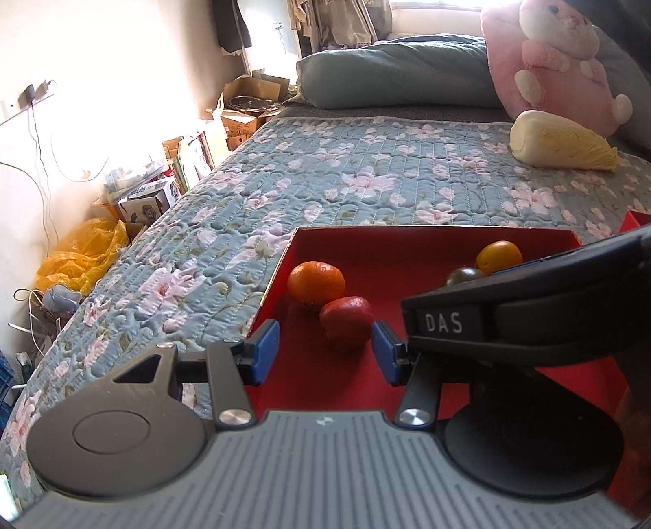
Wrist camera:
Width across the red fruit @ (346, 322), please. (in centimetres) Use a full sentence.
The real width of the red fruit @ (346, 322) is roughly 3.1 cm.

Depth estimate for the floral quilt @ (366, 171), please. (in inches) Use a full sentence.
The camera sees the floral quilt @ (366, 171) at a depth of 15.0 in.

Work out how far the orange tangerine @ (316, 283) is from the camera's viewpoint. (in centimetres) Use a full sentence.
From the viewpoint of this photo, the orange tangerine @ (316, 283) is 19.8 cm away.

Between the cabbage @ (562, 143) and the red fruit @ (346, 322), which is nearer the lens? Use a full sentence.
For the red fruit @ (346, 322) versus the cabbage @ (562, 143), closer to the camera is the red fruit.

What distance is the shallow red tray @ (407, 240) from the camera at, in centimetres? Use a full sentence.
In this image, the depth of the shallow red tray @ (407, 240) is roughly 23.3 cm.

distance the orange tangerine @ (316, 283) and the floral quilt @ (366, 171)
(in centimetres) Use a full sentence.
The actual distance between the orange tangerine @ (316, 283) and the floral quilt @ (366, 171) is close to 23.0 cm.

